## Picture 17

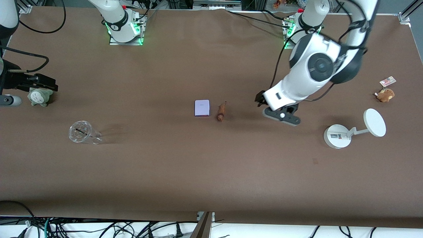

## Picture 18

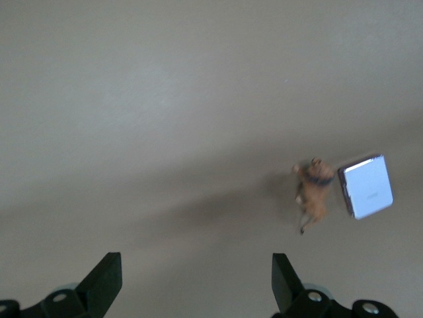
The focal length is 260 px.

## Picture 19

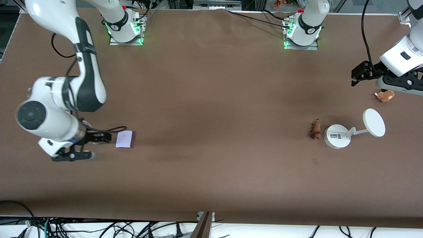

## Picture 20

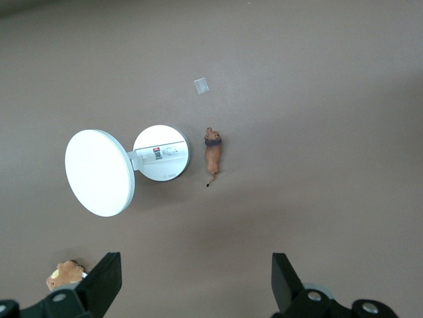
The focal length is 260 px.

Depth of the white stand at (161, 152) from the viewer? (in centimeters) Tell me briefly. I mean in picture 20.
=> About 54.1 cm from the camera.
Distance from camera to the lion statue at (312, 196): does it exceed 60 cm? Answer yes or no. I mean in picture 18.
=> no
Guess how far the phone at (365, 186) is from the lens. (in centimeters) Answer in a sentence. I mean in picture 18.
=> The depth is 40.9 cm.
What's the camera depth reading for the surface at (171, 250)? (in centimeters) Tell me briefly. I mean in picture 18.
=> Close to 39.5 cm.
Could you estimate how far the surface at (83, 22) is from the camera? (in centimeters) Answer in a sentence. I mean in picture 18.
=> The surface at (83, 22) sits about 33.6 cm away.
